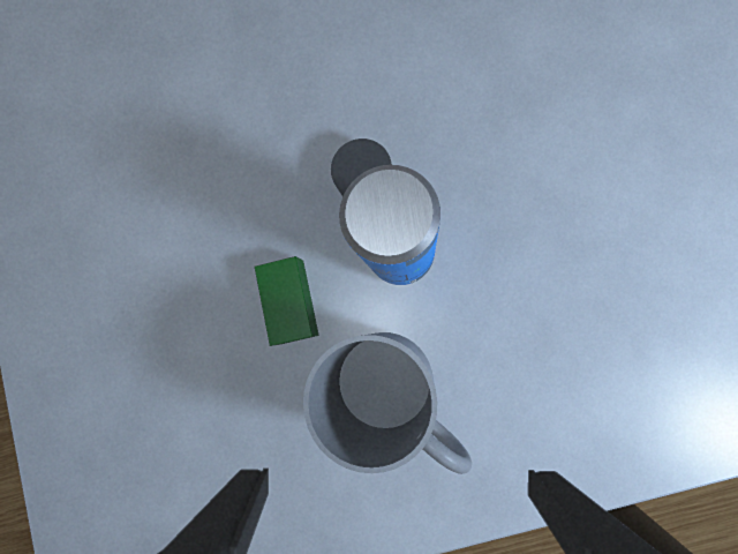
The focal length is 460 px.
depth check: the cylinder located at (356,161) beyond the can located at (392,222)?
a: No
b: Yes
b
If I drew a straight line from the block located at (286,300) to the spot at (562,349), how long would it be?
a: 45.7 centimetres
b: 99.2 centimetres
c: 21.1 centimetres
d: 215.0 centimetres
c
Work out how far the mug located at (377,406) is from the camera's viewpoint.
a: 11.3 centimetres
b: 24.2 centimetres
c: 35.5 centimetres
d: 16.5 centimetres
c
